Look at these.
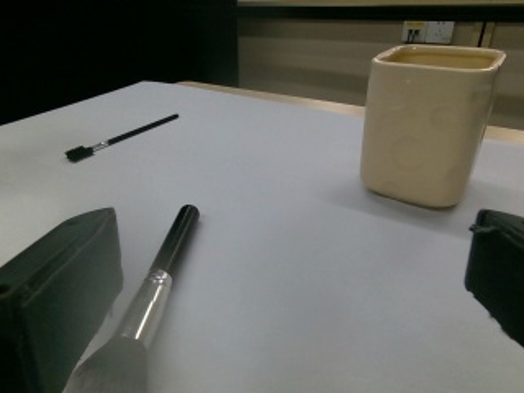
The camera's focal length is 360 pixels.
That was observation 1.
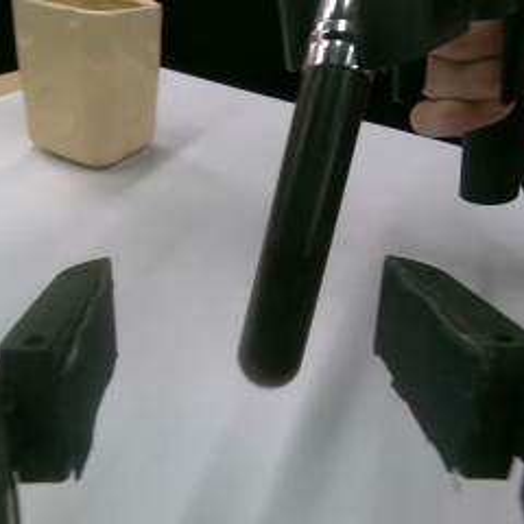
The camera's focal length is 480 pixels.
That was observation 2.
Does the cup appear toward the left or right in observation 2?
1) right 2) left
2)
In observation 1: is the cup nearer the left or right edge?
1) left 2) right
2)
